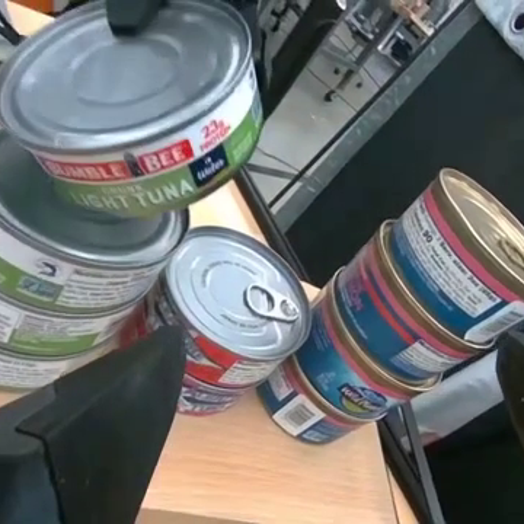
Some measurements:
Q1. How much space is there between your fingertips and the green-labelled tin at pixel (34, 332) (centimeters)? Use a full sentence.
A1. Right now, the green-labelled tin at pixel (34, 332) is 12.9cm from the gripper tips.

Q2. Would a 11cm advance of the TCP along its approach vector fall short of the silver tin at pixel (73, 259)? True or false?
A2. false

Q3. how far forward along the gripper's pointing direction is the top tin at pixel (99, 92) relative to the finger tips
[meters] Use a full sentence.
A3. To be level with the top tin at pixel (99, 92), the gripper must still advance 0.053m.

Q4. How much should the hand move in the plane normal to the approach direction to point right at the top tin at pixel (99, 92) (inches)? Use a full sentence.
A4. The alignment correction needed for the top tin at pixel (99, 92) in the gripper's own frame is 2.8in to the left and 2.2in up.

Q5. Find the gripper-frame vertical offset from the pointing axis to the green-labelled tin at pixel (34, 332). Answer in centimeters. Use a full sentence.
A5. The up/down offset of the green-labelled tin at pixel (34, 332) from the tool axis, in the tool frame, is 3.0cm down.

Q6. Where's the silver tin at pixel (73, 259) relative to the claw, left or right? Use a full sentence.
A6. The side of the gripper that the silver tin at pixel (73, 259) is on is the left.

